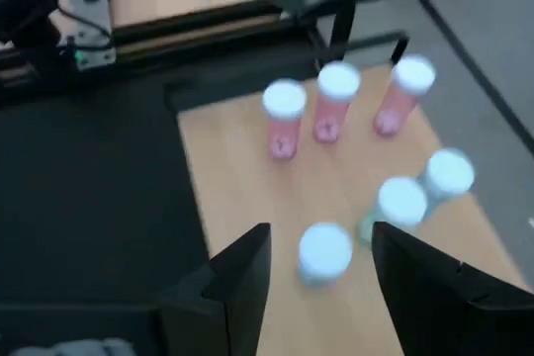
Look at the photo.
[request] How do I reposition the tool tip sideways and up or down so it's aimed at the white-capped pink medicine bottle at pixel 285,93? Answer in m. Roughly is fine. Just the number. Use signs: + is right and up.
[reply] (-0.01, 0.04)
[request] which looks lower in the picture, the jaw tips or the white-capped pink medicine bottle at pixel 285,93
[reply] the jaw tips
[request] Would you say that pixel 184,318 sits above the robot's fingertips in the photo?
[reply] no
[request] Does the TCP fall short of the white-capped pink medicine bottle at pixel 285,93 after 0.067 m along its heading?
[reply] yes
